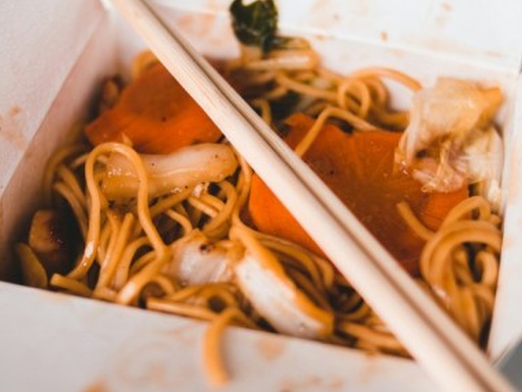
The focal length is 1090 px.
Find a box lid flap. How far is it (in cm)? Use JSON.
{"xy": [167, 387], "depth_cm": 20.4}
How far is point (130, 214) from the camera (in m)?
0.255
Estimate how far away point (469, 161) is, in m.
0.255
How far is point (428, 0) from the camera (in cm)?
26.8
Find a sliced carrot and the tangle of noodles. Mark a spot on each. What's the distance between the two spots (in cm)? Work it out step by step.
Sliced carrot: pixel (356, 188), depth ≈ 25.6 cm
Tangle of noodles: pixel (222, 203), depth ≈ 25.7 cm
Gap in the image plane ≈ 3.2 cm
Depth gap = 25.7 − 25.6 = 0.1 cm
Total distance = √(gap in the image plane² + depth gap²) = √(3.2² + 0.1²) = 3.2 cm
